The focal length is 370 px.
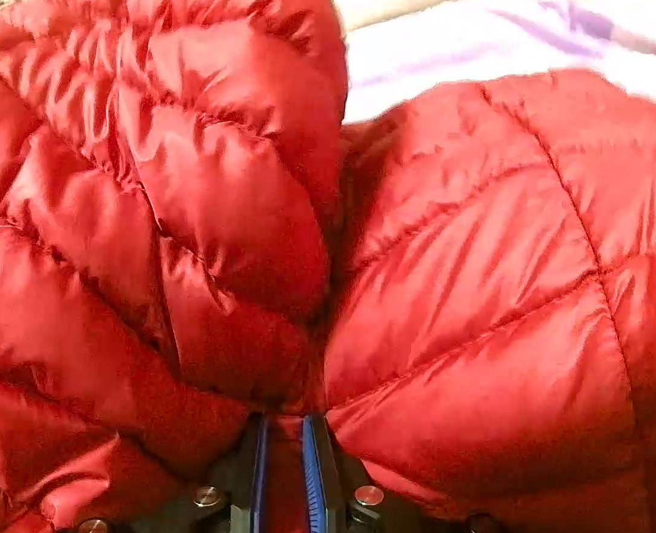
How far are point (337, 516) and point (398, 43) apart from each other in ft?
1.553

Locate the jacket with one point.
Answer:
(496,278)

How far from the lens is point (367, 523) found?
59mm

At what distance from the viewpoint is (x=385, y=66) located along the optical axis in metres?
0.410

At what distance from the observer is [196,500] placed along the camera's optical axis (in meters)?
0.059

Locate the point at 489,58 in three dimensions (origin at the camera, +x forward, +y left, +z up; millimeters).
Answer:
(359, -191, 249)

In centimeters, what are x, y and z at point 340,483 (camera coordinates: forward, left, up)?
(6.9, -0.4, -4.5)

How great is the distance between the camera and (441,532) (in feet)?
0.186

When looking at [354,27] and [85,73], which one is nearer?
[85,73]

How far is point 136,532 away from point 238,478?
2.6 cm

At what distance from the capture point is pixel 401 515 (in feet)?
0.191

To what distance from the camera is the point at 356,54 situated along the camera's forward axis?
42.4 cm

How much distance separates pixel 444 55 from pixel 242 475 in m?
0.457

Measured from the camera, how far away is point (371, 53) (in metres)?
0.413

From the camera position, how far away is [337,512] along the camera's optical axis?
6.0cm

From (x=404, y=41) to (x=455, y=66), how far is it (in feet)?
0.220

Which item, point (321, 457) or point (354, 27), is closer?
point (321, 457)
